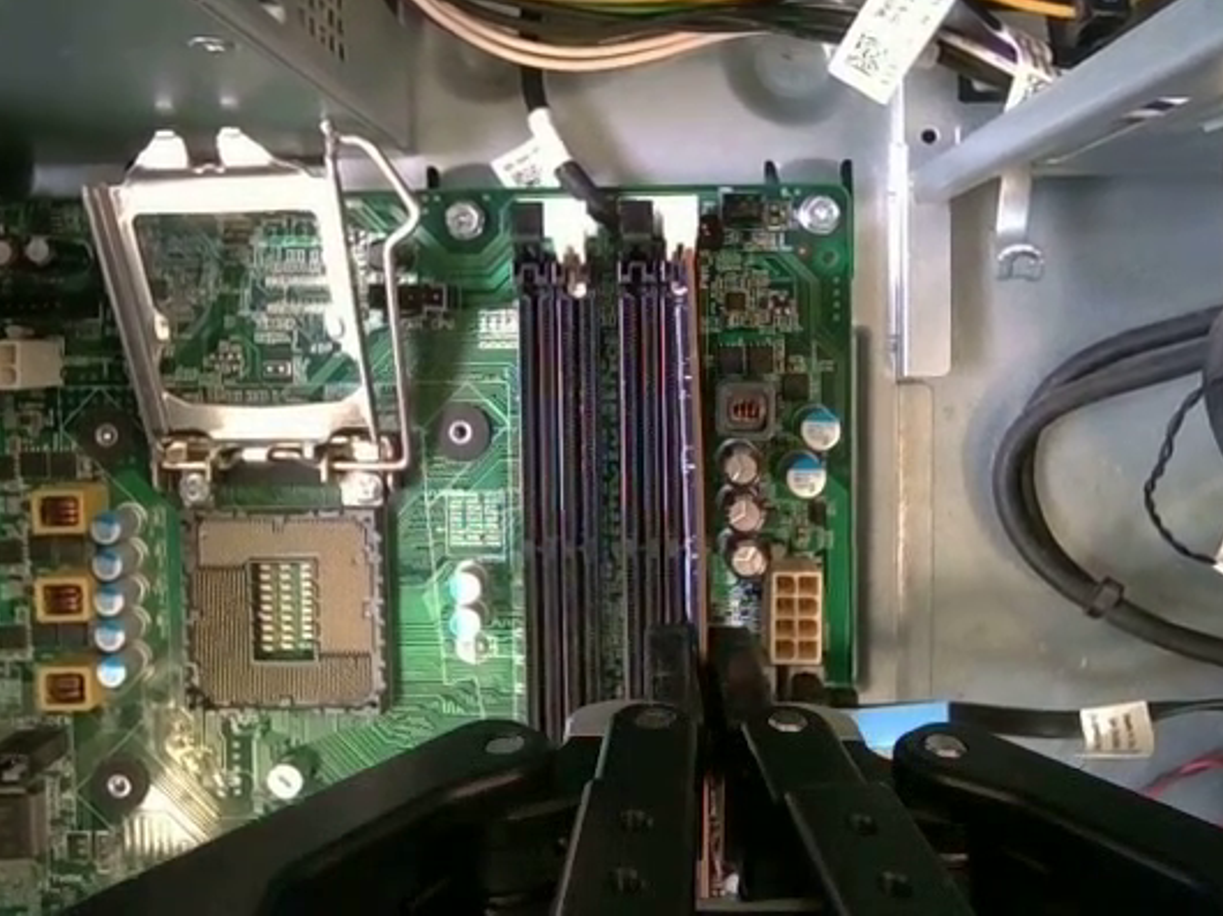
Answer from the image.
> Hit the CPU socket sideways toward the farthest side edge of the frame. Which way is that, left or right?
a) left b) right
b
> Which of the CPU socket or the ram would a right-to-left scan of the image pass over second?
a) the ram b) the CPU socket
b
